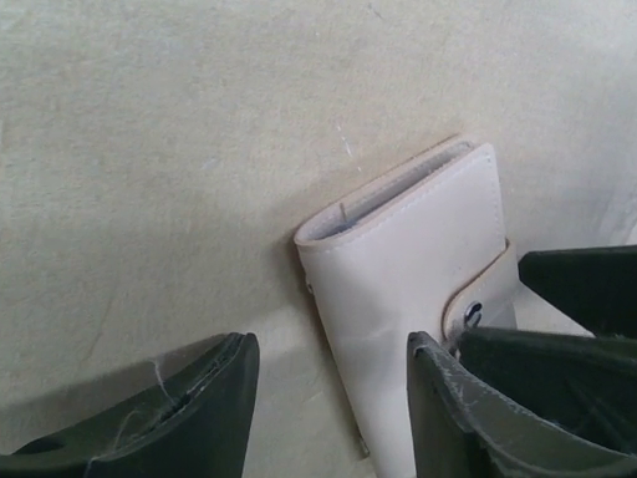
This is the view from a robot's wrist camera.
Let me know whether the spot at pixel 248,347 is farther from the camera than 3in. yes
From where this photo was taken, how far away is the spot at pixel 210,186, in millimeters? Around 136mm.
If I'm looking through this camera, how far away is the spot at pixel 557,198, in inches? 9.1in from the camera.
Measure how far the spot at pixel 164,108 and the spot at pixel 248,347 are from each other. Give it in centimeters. About 6.0cm apart.
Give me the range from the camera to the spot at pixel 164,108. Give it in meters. That's 0.125m.
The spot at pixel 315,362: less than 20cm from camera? yes
